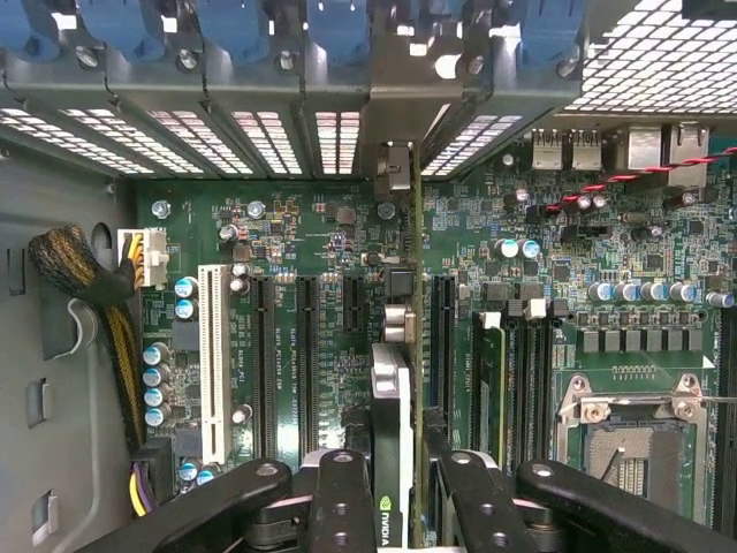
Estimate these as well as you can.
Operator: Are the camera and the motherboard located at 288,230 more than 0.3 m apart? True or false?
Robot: false
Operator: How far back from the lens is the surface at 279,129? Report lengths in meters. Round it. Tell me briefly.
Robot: The depth at the surface at 279,129 is 0.12 m.
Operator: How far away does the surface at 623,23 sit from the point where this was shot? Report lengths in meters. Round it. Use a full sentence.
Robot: The range from the camera to the surface at 623,23 is 0.11 m.
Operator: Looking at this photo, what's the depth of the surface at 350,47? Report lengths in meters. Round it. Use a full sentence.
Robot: The surface at 350,47 has a depth from the camera of 0.09 m.
